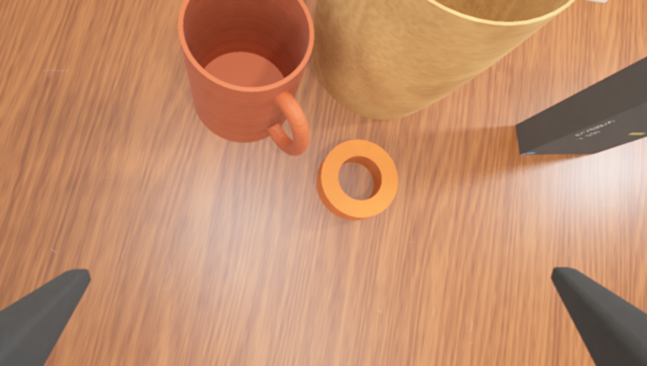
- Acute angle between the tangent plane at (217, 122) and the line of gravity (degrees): 0 degrees
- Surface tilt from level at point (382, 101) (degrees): 85 degrees
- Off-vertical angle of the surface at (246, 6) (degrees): 0 degrees
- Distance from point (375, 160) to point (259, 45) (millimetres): 116 millimeters
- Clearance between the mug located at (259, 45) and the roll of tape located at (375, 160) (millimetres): 23 millimeters
